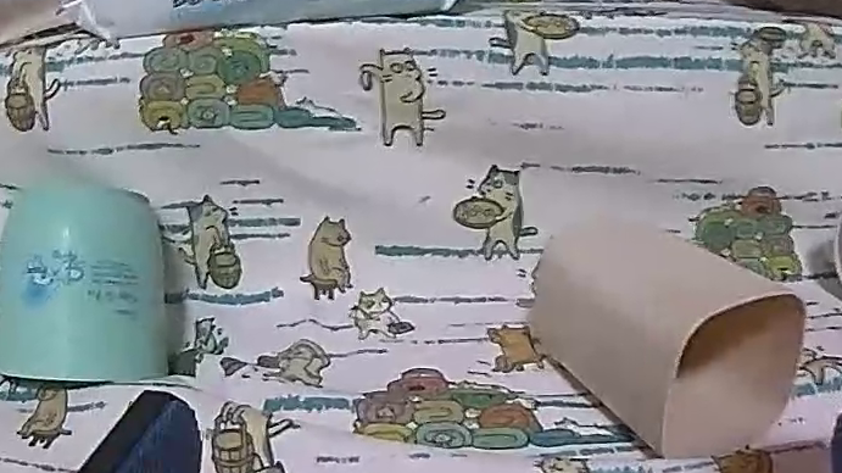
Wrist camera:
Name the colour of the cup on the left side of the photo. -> The cup on the left is mint green.
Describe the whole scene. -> A mint green cup stands upside down on the left, and a beige cup lies on its side on the right with its opening visible. Both rest on a pale cloth printed with cartoon cats, colourful stacked rolls and teal streaks. Dark objects show at the bottom edge, and part of a pale package is visible at the top.
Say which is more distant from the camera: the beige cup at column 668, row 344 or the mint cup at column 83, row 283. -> The mint cup
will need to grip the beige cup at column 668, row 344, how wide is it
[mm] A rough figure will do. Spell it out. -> Seventy-six millimetres
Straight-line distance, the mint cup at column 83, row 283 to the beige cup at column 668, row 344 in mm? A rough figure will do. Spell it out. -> Two hundred forty-six millimetres
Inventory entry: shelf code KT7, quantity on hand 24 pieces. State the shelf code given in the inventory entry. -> The shelf code is KT7.
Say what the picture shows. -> The picture shows a mint green cup and a beige cup on a pale cloth printed with cartoon cats.
